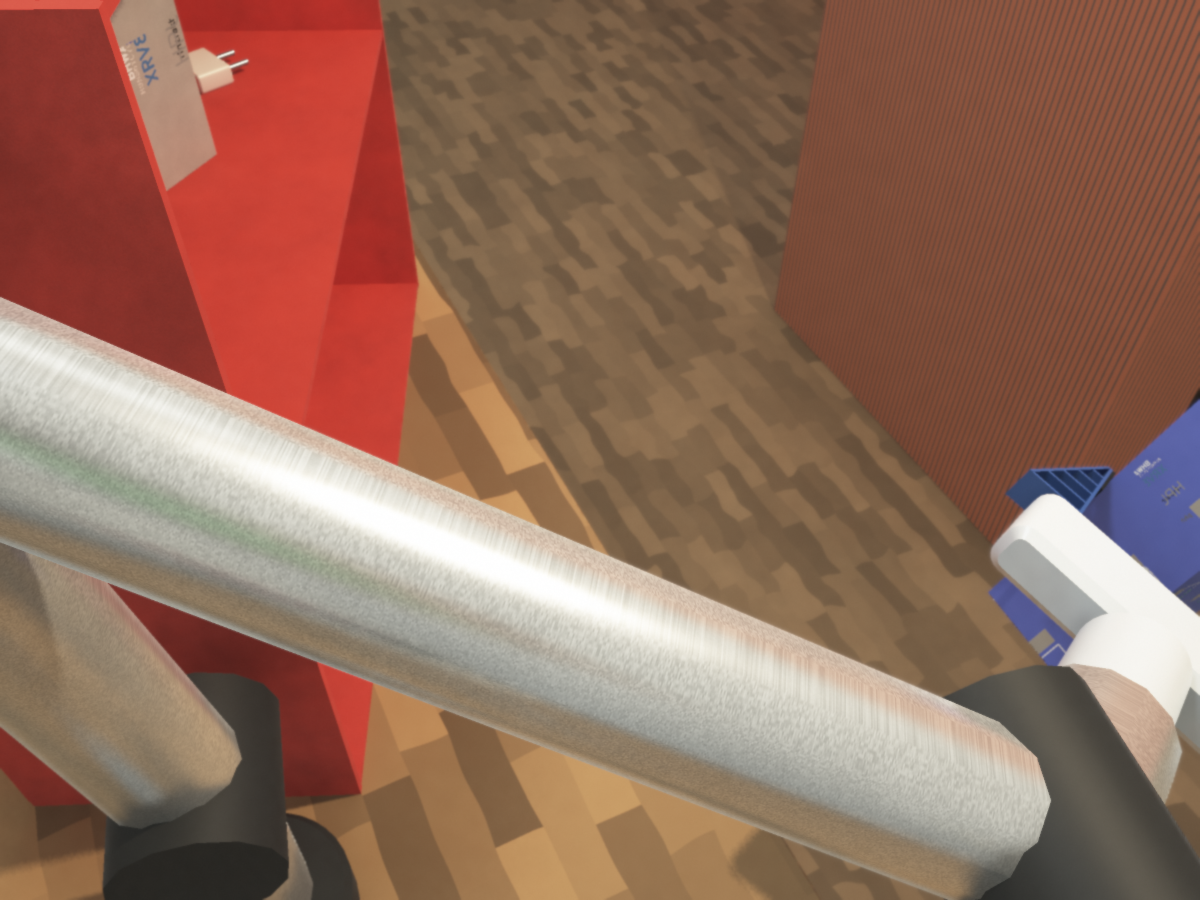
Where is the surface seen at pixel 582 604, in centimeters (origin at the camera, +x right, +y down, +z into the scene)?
(-0.5, 4.3, 29.6)

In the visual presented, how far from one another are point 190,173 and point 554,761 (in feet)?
1.460

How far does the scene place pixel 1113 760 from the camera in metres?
0.342

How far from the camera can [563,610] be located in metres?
0.293

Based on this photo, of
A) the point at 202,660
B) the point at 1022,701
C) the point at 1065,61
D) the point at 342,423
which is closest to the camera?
the point at 1022,701

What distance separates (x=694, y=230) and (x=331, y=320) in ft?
5.605

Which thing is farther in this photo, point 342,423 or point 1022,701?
point 342,423

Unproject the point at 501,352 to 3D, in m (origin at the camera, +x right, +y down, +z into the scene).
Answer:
(-0.207, -0.205, 2.258)

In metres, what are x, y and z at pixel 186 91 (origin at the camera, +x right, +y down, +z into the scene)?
(-0.256, -0.222, 0.665)

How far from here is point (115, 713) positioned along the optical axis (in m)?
0.398

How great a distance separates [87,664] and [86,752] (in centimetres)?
4.5

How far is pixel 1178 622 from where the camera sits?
475mm

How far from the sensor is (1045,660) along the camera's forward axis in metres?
0.611

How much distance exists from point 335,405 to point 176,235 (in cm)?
54.0

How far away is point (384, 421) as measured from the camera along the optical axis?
886 millimetres

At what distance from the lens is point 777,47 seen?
320.5cm

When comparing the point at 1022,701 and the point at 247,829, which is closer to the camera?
the point at 1022,701

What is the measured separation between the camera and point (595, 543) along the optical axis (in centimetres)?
80.9

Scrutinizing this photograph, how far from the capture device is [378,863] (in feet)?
2.103

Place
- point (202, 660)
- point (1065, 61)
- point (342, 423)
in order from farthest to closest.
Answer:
point (1065, 61) > point (342, 423) > point (202, 660)

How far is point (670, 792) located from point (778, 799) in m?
0.032

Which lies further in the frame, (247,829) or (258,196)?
(258,196)

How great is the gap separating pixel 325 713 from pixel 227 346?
209mm
